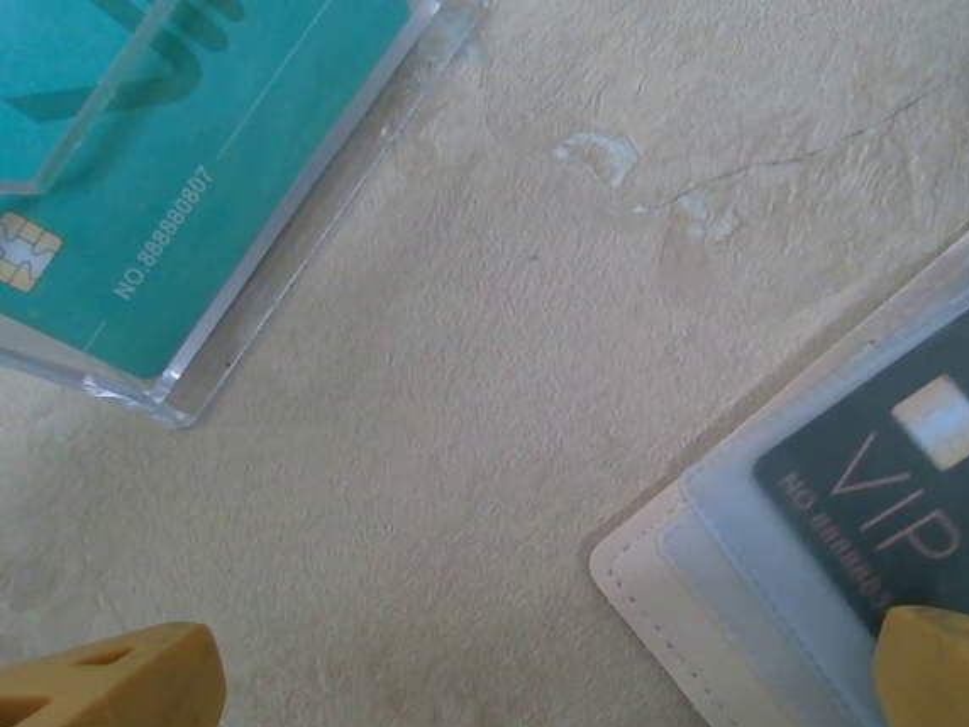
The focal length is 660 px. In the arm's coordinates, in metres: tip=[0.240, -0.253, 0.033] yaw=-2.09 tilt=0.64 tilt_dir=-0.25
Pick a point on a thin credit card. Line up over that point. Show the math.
Thin credit card: at (927, 490)
Going straight down, the gripper lands at: (561, 622)
Offset right in the image: about 0.056 m
Offset up in the image: about 0.021 m
Image right, in the arm's axes = (cos(yaw), sin(yaw)) = (cos(-2.09), sin(-2.09)) = (-0.496, -0.868)
Image up, in the arm's axes = (-sin(yaw), cos(yaw)) = (0.868, -0.496)
Move = offset right * image right + offset up * image up = 0.056 * (-0.496, -0.868) + 0.021 * (0.868, -0.496) = (-0.010, -0.059) m
Target = tip + move = (0.240, -0.253) + (-0.010, -0.059) = (0.230, -0.312) m
Distance to move = sqrt((-0.010)^2 + (-0.059)^2) = 0.060 m
Already lined up (within 0.02 m)? 0.060 >= 0.02, so no
